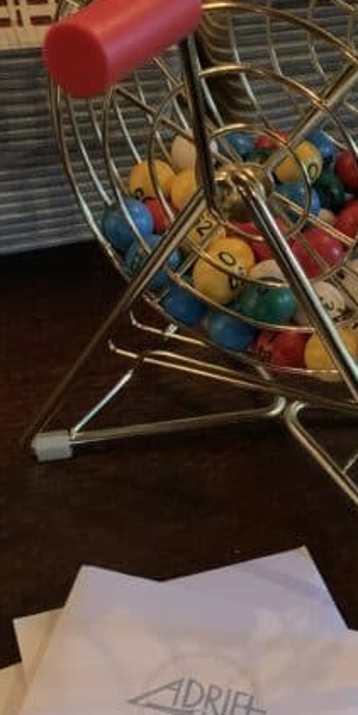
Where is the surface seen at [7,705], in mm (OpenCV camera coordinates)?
(-78, 158, 490)

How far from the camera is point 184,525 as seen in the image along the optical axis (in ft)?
1.88

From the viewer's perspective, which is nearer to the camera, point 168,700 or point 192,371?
point 168,700

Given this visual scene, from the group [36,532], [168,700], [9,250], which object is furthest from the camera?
[9,250]

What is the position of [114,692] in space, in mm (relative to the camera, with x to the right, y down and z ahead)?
(-29, 152, 489)

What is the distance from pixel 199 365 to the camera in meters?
0.64

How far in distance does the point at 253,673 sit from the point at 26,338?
28 centimetres

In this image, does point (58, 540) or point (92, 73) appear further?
point (58, 540)

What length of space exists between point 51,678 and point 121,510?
114 mm

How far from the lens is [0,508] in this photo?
1.92ft

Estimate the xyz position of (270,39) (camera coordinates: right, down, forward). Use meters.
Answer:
(0.06, -0.20, 0.67)

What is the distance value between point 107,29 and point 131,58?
0.01m

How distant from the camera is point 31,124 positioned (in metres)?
0.67

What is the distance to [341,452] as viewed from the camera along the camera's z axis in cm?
61

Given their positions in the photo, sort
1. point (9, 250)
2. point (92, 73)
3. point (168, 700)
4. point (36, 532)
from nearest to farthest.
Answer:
point (92, 73)
point (168, 700)
point (36, 532)
point (9, 250)

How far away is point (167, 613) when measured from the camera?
0.52m

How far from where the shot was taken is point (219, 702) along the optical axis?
486 millimetres

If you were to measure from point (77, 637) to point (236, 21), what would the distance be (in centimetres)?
40

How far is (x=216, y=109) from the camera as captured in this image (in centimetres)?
69

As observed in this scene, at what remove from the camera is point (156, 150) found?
705mm

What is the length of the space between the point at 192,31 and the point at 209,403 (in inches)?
11.9

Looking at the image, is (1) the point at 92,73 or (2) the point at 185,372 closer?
(1) the point at 92,73

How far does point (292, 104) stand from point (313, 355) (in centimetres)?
24
